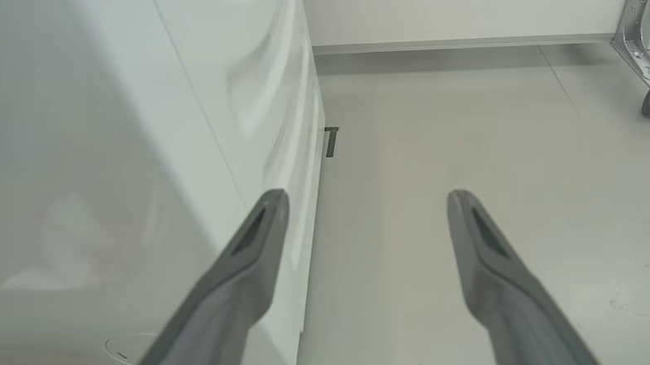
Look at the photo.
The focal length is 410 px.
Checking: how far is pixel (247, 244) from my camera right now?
8.8 cm
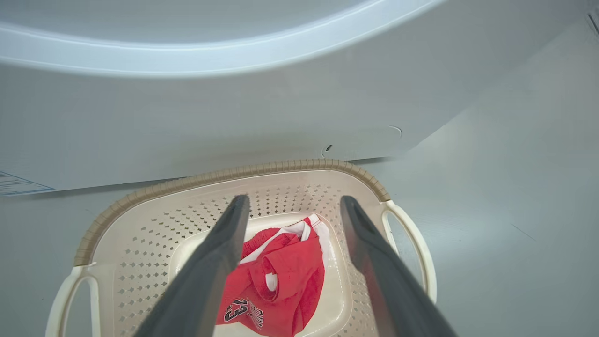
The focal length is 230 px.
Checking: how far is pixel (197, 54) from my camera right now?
14.2 cm
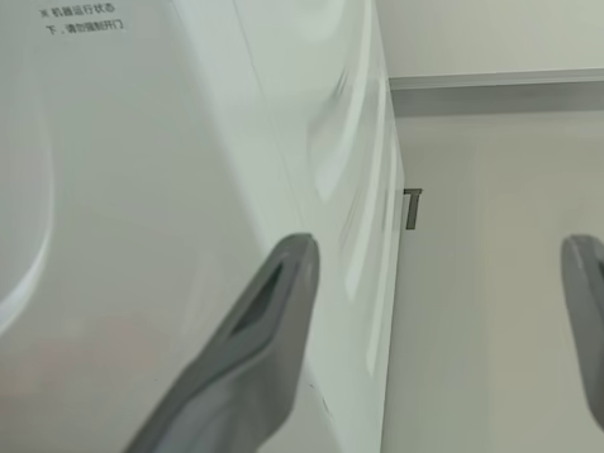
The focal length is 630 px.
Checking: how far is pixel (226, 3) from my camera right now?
26.5 cm
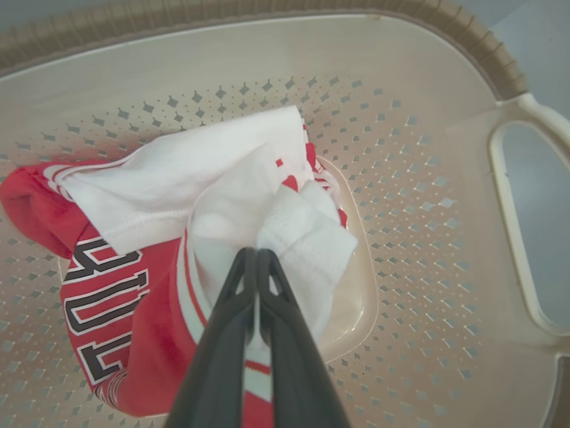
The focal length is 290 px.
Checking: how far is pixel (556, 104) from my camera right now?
35.5 cm
